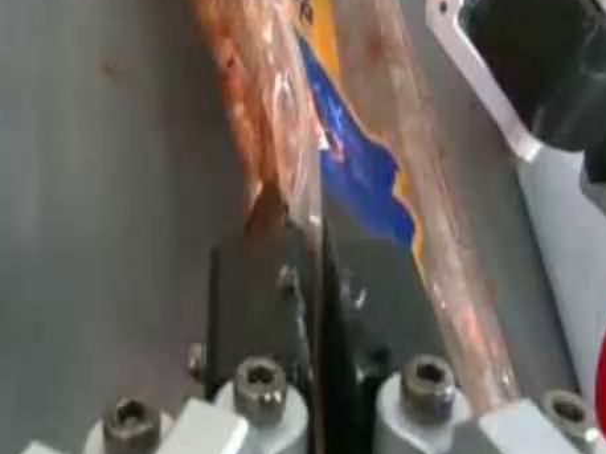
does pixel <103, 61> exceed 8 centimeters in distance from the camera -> yes
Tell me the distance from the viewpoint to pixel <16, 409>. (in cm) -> 10.3 centimeters
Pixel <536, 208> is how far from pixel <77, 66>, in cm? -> 31.0 centimeters
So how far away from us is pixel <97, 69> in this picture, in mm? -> 143 millimeters
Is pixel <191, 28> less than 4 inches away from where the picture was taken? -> no
